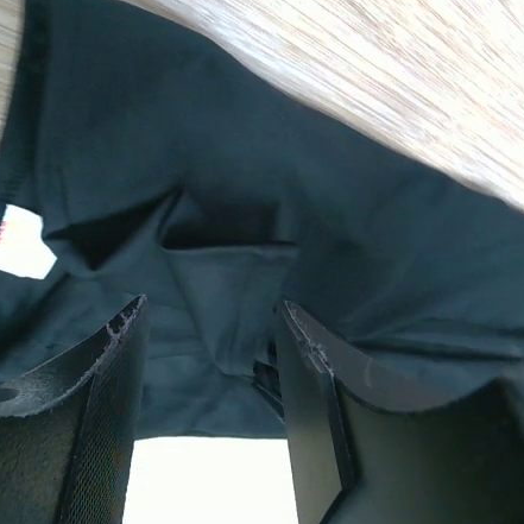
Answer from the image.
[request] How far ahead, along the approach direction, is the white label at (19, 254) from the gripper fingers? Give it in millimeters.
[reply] 39 millimeters
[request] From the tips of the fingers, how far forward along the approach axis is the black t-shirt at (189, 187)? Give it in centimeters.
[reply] 6.5 centimeters
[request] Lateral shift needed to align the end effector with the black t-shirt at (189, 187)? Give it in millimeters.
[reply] 11 millimeters to the left
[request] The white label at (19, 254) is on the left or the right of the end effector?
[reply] left
